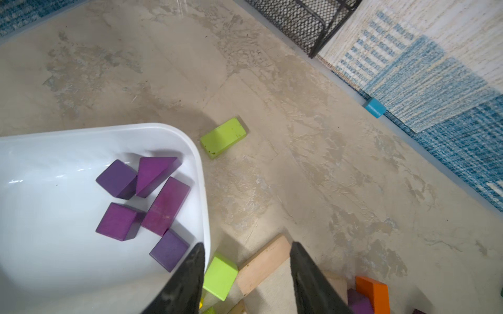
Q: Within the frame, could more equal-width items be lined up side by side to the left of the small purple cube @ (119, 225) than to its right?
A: no
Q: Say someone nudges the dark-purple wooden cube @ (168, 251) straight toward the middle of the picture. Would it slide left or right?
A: right
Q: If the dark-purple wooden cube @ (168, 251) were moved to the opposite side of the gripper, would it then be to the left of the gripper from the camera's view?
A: no
